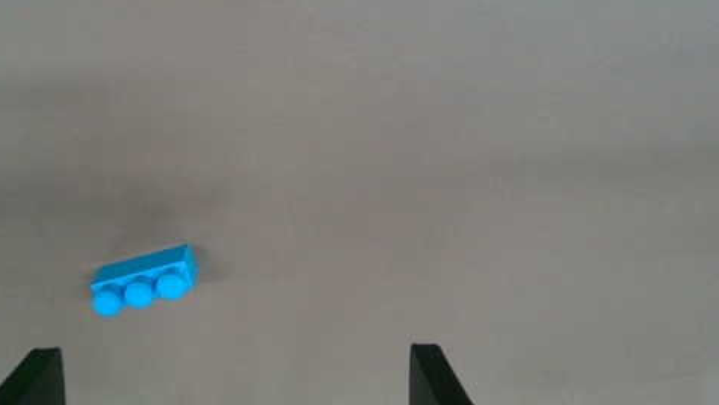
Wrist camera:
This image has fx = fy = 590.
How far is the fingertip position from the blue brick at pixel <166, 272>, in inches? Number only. 16.1
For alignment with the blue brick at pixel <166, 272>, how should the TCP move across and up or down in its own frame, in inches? 3.7 to the left, 4.0 down
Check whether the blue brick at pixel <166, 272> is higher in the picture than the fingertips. yes
